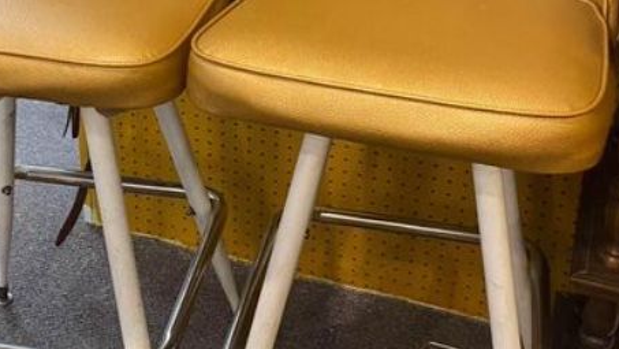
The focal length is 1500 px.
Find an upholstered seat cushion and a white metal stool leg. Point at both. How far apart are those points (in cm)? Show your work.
Upholstered seat cushion: at (417, 62), depth ≈ 151.0 cm
White metal stool leg: at (130, 308), depth ≈ 172.9 cm
Gap in the image plane ≈ 41.7 cm
Depth gap = 172.9 − 151.0 = 21.9 cm
Straight-line distance = √(gap in the image plane² + depth gap²) = √(41.7² + 21.9²) = 47.1 cm
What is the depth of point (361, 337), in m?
2.29
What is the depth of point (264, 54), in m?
1.54
